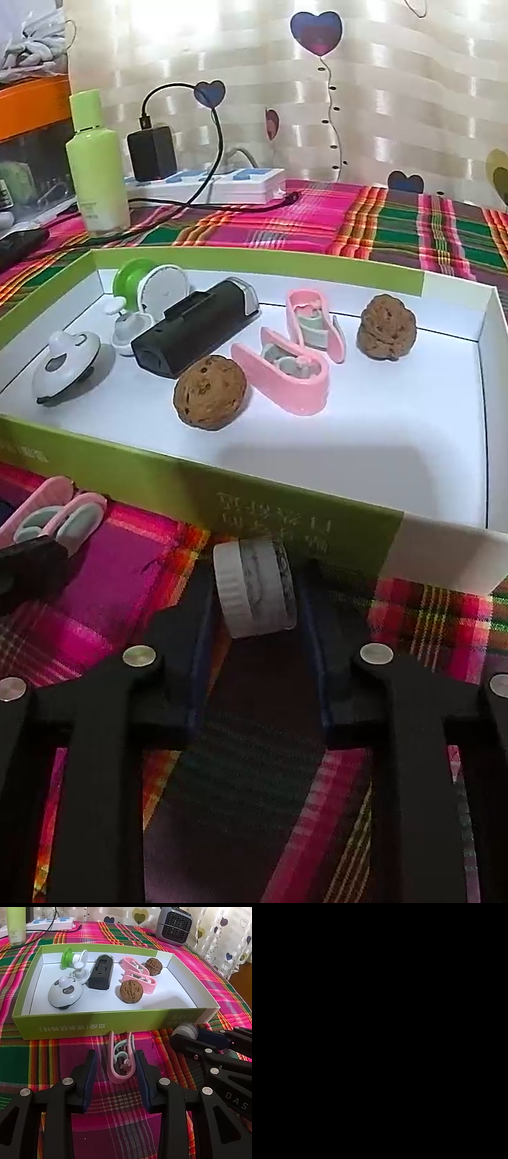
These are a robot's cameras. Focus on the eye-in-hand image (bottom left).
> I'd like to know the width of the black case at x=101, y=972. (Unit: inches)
1.1 inches
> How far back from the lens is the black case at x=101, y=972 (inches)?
6.9 inches
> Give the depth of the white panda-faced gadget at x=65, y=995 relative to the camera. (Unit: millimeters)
142 millimeters
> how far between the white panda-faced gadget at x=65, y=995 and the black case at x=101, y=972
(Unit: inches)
2.3 inches
